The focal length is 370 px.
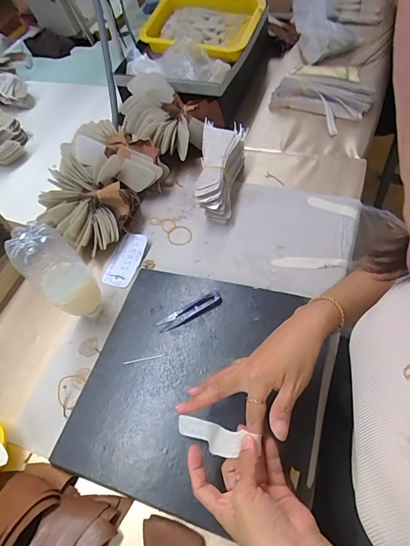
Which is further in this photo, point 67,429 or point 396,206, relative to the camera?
point 396,206

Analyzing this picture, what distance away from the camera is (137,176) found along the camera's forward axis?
0.672 metres

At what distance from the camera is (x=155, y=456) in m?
0.453

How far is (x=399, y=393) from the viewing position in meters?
0.267

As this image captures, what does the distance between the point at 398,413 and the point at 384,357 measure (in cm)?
4.6

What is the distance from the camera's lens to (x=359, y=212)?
2.053ft

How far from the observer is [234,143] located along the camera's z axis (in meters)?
0.670

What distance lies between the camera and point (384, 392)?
11.40 inches

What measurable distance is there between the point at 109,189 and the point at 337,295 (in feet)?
1.350

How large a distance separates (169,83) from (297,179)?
30.8 centimetres

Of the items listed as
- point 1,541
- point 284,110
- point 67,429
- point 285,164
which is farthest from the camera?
point 284,110

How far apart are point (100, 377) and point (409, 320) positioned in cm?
39.4

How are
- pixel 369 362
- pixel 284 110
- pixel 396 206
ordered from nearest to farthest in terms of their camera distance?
1. pixel 369 362
2. pixel 284 110
3. pixel 396 206

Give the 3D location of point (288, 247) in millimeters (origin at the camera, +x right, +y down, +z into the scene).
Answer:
(138, -42, 611)

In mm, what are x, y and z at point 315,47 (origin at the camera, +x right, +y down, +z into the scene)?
(256, -522, 856)

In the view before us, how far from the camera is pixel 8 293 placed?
0.628 meters

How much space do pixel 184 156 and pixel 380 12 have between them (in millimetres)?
683

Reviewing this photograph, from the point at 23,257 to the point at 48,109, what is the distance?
65.8cm

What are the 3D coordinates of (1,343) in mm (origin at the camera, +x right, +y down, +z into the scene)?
(-325, 113, 594)

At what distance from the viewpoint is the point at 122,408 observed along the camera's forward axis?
48.7cm

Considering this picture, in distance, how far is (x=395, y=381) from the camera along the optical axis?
27.6 cm

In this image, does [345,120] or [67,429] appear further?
[345,120]

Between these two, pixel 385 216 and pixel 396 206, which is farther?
pixel 396 206
